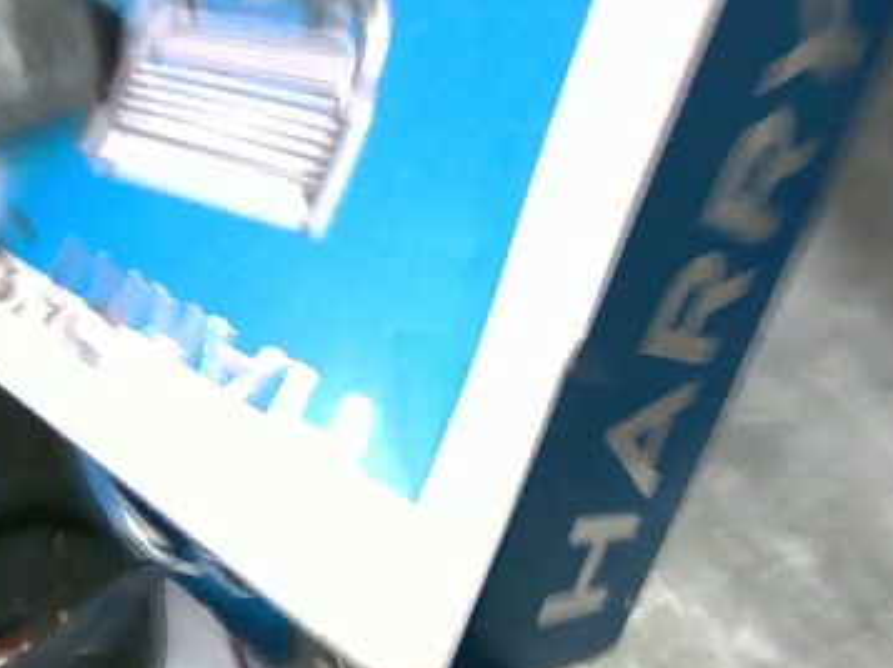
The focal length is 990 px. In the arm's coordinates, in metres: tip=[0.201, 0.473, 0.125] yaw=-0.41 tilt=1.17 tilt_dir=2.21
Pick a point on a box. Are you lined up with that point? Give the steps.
Box: pixel (391, 276)
Going straight down, the gripper lands at: (783, 473)
Error right in the picture ≈ 0.042 m, after correcting for the viewing angle (in raw pixels, the point is left of the landing spot)
Error up in the picture ≈ 0.056 m
Picture right, in the arm's axes = (cos(yaw), sin(yaw)) = (cos(-0.41), sin(-0.41)) = (0.917, -0.399)
Picture up, in the arm's axes = (-sin(yaw), cos(yaw)) = (0.399, 0.917)
Move = error right × picture right + error up × picture up = 0.042 × (0.917, -0.399) + 0.056 × (0.399, 0.917) = (0.061, 0.035) m
Goal = tip + move = (0.201, 0.473) + (0.061, 0.035) = (0.262, 0.508) m
Length of the move = √(0.061² + 0.035²) = 0.070 m
Lined up (within 0.02 m)? 0.070 ≥ 0.02, so no
